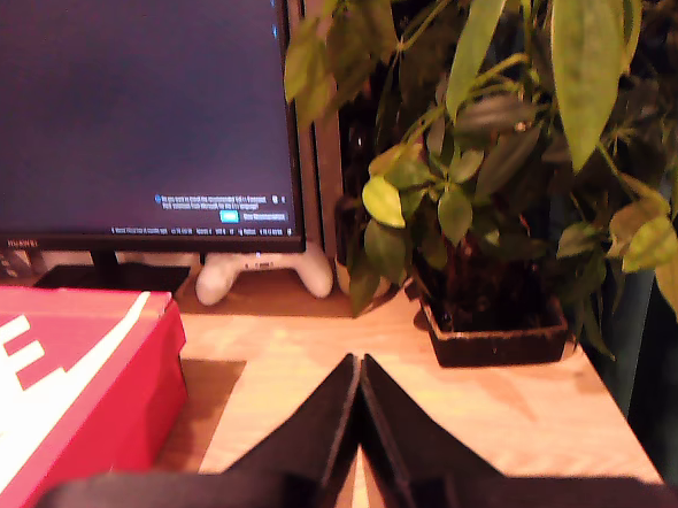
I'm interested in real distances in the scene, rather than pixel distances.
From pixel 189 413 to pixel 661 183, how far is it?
42.7cm

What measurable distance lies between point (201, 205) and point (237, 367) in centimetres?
16.3

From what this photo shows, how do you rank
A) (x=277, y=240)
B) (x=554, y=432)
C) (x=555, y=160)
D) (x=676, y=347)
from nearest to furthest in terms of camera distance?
(x=555, y=160), (x=554, y=432), (x=277, y=240), (x=676, y=347)

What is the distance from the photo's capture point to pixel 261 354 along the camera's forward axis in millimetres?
531

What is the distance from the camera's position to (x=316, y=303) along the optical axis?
60.6 centimetres

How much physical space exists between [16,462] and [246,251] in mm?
248

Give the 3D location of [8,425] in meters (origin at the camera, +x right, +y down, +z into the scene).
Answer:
(-0.197, 0.103, 0.318)

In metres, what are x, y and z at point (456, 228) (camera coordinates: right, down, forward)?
(0.092, -0.020, 0.408)

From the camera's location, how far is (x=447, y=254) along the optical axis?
1.694ft

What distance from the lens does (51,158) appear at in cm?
47.8

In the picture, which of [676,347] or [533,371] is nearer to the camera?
[533,371]

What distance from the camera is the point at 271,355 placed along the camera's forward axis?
0.531m

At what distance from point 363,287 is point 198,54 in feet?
0.915

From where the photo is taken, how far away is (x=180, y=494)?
55 millimetres

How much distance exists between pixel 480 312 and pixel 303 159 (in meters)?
0.247

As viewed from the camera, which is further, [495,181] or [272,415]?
[272,415]

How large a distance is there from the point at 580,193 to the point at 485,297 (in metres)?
0.166

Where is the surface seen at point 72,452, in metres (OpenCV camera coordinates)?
(-0.154, 0.115, 0.307)

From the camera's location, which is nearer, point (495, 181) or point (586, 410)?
point (495, 181)

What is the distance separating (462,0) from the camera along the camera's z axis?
46.3 centimetres

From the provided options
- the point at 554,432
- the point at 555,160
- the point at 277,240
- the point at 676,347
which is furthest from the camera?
the point at 676,347

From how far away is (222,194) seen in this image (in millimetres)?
469

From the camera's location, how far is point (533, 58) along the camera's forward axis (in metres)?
0.379
